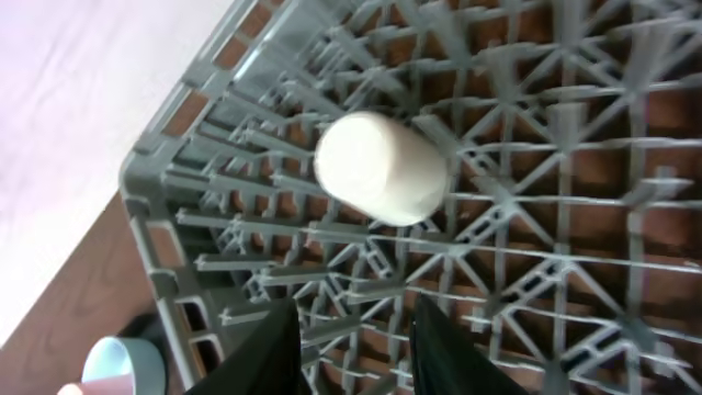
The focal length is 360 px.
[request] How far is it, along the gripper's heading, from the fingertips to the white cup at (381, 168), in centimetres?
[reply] 12.6 cm
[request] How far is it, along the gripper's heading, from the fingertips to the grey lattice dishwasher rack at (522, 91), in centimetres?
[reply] 20.5 cm
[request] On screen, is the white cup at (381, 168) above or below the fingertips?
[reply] above
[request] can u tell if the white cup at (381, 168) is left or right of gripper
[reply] right
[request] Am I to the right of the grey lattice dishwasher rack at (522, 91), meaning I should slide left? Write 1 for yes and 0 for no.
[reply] 0
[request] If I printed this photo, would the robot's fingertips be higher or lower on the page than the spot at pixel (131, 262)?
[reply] lower
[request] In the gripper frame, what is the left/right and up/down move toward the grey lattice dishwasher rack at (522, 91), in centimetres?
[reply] right 13.1 cm / up 3.2 cm
